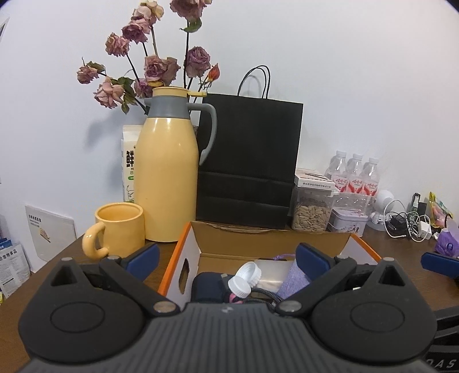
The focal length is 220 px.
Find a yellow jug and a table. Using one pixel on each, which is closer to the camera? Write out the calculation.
Yellow jug: pixel (165, 172), depth ≈ 38.9 cm
Table: pixel (381, 244), depth ≈ 48.4 cm
Compare the depths: 38.9 < 48.4
Closer: yellow jug
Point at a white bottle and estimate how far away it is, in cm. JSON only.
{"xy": [243, 282], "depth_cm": 24.7}
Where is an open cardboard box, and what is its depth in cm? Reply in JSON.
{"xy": [269, 239], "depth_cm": 38.3}
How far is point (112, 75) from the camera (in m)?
0.582
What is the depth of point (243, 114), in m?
0.503
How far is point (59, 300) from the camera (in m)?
0.048
